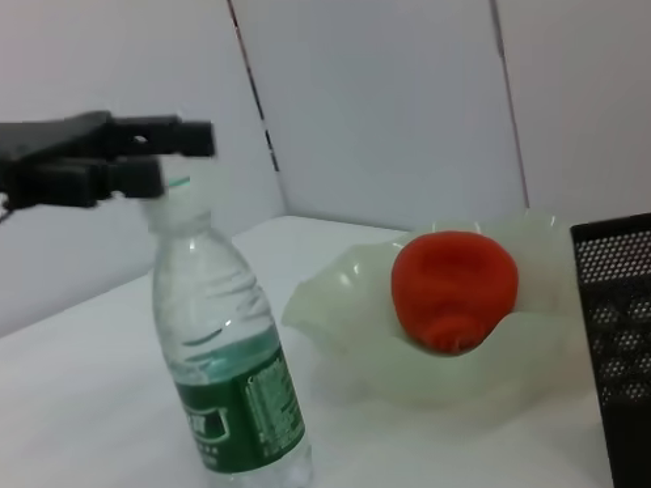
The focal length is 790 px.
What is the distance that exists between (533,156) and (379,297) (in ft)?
0.582

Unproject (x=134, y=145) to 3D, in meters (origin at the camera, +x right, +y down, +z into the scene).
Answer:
(-0.096, -0.049, 0.400)

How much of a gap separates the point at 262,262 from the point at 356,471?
433 millimetres

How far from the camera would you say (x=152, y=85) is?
2.923 feet

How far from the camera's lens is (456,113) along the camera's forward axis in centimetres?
68.8

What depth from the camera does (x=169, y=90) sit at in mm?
902

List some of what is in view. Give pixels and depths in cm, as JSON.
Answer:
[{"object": "bottle", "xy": [231, 377], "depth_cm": 39.1}]

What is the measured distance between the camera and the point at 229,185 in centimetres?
96.1

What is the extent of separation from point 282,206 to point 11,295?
13.24 inches

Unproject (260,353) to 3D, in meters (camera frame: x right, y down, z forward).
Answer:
(-0.033, 0.055, 0.397)

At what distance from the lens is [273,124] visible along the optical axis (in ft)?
3.123

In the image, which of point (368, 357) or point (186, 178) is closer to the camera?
point (186, 178)

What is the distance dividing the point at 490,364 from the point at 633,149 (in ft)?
0.661

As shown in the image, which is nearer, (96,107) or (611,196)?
(611,196)

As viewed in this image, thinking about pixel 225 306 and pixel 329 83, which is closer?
pixel 225 306

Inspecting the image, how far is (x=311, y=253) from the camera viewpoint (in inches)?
32.52

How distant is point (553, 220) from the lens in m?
0.555

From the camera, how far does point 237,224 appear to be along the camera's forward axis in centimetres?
97.4
